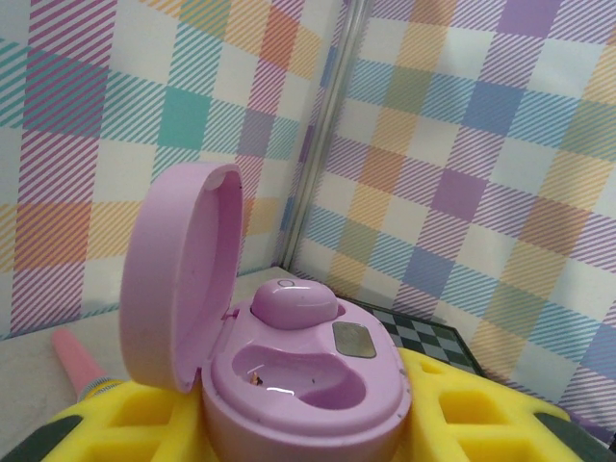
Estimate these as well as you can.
1. Now find how far point (69, 373) is from point (257, 283). Answer in centimetres. Leave out the unit.
43.0
2. Which is closer to the camera if you compare point (107, 64) and point (482, 241)?
point (107, 64)
3. How do point (69, 373) and point (408, 357) compare, which is closer to the camera?
point (408, 357)
4. What distance is point (37, 136) from the camera at in centimetres? Leave out the unit.
43.0
5. How far from the camera would you say point (257, 283) is in centimetres? Leave out the unit.
81.0
6. Camera distance of point (474, 72) in centimetres? Leave out the unit.
73.4
